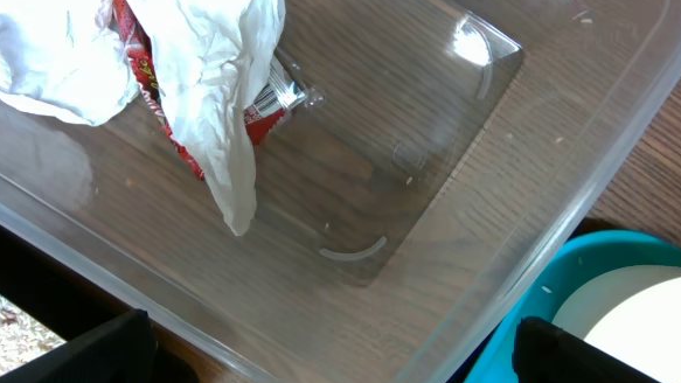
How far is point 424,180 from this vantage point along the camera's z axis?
0.698ft

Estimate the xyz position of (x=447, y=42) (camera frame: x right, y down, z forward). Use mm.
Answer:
(57, -79, 202)

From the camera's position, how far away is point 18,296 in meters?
0.192

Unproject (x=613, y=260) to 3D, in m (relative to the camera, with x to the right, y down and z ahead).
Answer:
(0.149, 0.038, 0.206)

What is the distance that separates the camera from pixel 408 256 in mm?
219

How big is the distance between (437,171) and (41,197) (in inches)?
9.29

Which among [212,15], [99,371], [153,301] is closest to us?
[99,371]

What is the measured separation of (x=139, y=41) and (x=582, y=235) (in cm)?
24.6

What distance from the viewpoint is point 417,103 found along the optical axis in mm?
207

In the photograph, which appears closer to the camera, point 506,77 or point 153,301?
point 506,77

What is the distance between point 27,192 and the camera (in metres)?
0.225

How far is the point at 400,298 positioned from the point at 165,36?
0.596ft

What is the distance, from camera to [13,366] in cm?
23.0

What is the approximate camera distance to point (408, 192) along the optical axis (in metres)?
0.214

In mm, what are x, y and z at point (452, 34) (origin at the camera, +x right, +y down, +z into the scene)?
(59, -83, 201)

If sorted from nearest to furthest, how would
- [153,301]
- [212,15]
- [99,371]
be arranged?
[99,371] → [212,15] → [153,301]

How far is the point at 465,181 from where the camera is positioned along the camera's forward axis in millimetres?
212

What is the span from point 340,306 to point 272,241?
5.6 centimetres

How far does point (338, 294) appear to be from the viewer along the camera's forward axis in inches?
8.83

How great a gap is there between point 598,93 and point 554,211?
0.221ft

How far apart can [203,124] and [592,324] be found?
0.194 metres

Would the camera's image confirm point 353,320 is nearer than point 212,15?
No

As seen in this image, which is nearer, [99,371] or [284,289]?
[99,371]
